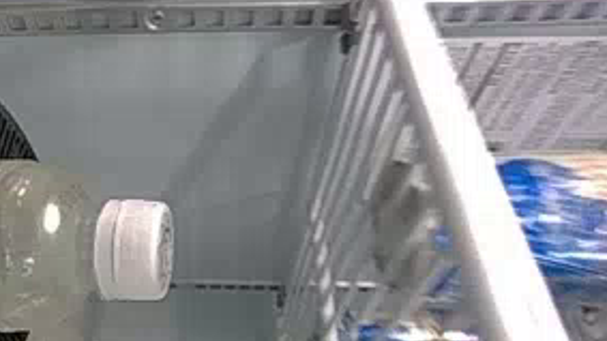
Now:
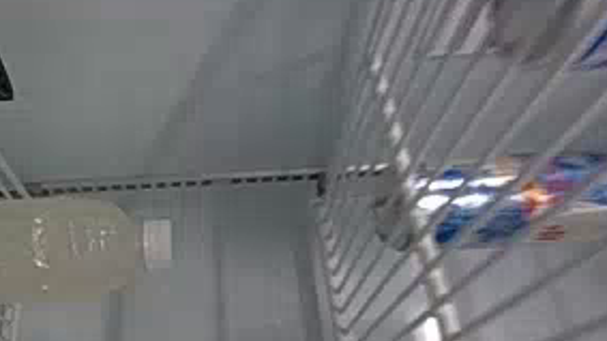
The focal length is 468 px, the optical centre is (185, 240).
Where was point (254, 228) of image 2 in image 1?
[216, 331]
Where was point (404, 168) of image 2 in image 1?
[328, 319]
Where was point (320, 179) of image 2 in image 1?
[280, 290]
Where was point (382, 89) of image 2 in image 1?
[317, 239]
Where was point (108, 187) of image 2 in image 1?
hidden
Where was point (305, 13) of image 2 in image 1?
[253, 164]
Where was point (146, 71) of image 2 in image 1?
[113, 197]
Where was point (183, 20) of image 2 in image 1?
[143, 162]
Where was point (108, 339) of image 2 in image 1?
out of view
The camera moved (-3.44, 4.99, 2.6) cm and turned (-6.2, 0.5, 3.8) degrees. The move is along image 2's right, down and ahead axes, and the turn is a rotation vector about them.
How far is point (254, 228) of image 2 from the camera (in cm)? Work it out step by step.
In image 1: (216, 331)
Lens distortion: small
Without the rotation = (216, 331) rotated by (6.2, -0.5, -3.8) degrees = (216, 277)
Disparity in y = 277 - 228 = 49 px
Pixels from centre = 277 - 240 = 37 px
Depth = (focal length * move down - pixels from centre * move ahead) / disparity = (468 * 4.99 - 37 * 2.6) / 49 = (2335.32 - 96.2) / 49 = 2239.12 / 49 = 45.7 cm
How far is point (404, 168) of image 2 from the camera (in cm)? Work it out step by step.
In image 1: (328, 319)
Lens distortion: small
Without the rotation = (328, 319) rotated by (6.2, -0.5, -3.8) degrees = (325, 258)
Disparity in y = 258 - 168 = 90 px
Pixels from centre = 258 - 240 = 18 px
Depth = (focal length * move down - pixels from centre * move ahead) / disparity = (468 * 4.99 - 18 * 2.6) / 90 = (2335.32 - 46.8) / 90 = 2288.52 / 90 = 25.4 cm
